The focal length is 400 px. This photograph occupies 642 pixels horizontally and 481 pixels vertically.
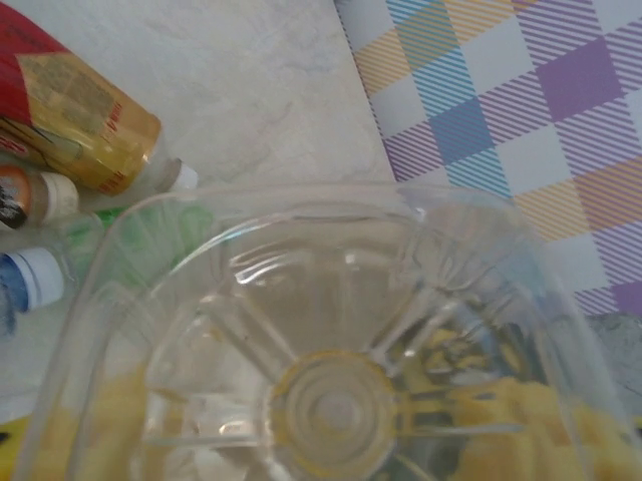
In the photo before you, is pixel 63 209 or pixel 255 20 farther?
pixel 255 20

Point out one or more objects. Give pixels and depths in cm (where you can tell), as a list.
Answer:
- green-tinted clear bottle (151, 235)
- red-and-orange-labelled plastic bottle (75, 120): 22.0 cm

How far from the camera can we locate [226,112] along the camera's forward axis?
0.41 meters

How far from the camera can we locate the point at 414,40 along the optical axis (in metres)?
0.68

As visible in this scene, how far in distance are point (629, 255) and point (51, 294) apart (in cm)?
70.4

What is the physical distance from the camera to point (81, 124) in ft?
0.73

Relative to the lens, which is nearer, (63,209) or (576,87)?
(63,209)

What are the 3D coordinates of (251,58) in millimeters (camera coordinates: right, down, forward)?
(-76, -218, 467)

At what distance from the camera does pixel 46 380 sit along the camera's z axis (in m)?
0.22

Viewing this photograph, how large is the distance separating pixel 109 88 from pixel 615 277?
69.1 cm

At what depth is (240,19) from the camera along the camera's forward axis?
46.9 cm

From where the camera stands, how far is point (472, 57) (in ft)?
2.08

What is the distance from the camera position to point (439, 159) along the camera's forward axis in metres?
0.70

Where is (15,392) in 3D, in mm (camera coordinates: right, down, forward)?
(-167, 84, 217)

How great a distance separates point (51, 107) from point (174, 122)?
5.74 inches

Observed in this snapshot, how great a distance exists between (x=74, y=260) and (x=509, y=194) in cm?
63.0

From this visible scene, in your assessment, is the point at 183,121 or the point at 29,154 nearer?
the point at 29,154

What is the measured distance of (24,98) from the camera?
204 millimetres
